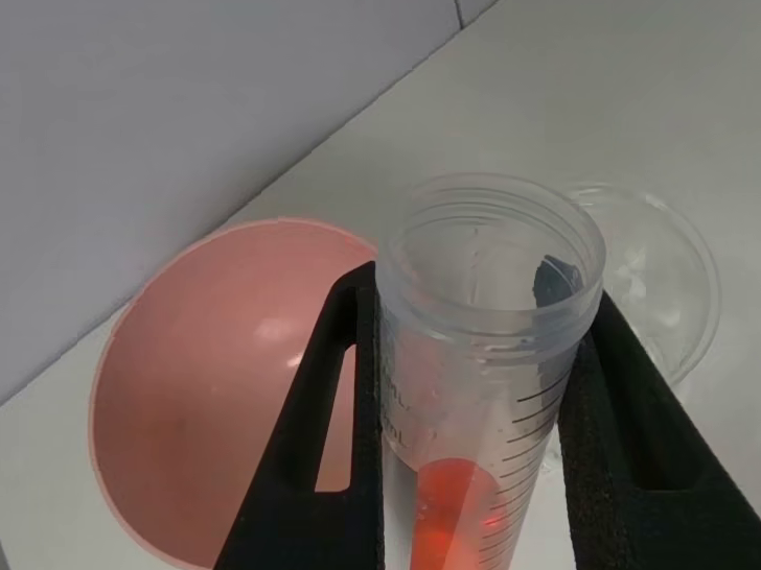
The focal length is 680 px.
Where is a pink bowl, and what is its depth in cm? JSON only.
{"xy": [205, 347], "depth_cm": 33.1}
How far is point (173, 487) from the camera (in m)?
0.298
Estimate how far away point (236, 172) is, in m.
0.382
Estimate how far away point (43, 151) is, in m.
0.301
